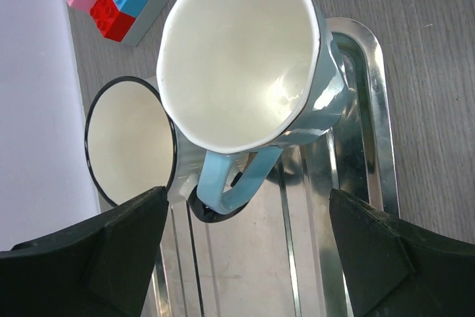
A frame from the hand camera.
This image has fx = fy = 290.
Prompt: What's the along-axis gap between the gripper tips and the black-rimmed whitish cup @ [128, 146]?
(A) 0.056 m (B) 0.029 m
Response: (A) 0.056 m

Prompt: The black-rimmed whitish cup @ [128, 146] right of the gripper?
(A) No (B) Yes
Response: (A) No

